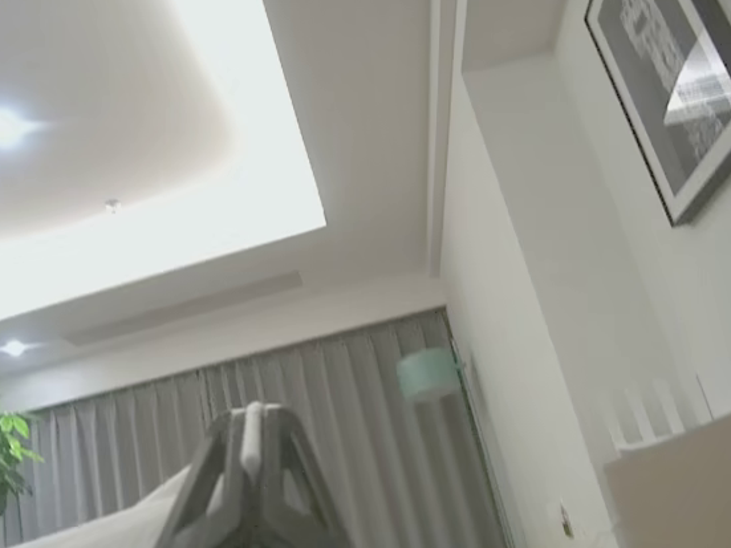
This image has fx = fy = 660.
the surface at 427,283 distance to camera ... 3.97 meters
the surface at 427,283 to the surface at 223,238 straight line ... 1.29 meters
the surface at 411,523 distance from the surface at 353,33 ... 2.44 meters
